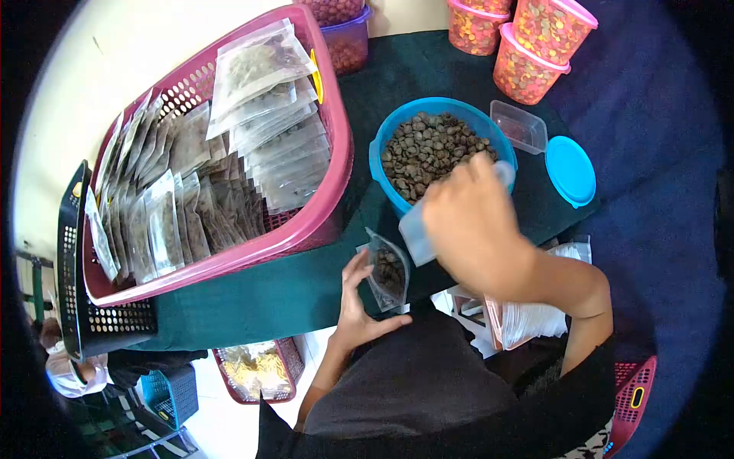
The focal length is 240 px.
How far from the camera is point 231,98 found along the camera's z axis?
209mm

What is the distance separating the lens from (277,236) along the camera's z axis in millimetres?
163

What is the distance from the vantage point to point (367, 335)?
0.940 feet

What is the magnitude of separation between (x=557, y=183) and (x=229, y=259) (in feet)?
2.208

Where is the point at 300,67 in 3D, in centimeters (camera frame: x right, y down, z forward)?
(-8.4, -17.9, 22.0)

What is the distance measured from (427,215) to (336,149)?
0.276 feet

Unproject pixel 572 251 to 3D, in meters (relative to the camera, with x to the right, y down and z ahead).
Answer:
(0.562, 0.083, 0.478)

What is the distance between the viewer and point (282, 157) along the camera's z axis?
327 mm

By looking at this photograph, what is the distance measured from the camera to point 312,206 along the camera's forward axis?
16.2 cm

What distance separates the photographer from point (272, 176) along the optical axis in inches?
13.75

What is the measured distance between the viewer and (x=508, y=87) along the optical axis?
0.498 m

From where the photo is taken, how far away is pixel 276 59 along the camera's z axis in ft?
0.731

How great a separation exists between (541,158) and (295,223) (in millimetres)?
596

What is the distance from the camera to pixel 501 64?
1.532ft

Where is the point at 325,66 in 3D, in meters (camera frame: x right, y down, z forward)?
(-0.047, -0.155, 0.193)

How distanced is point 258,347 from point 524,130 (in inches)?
51.65
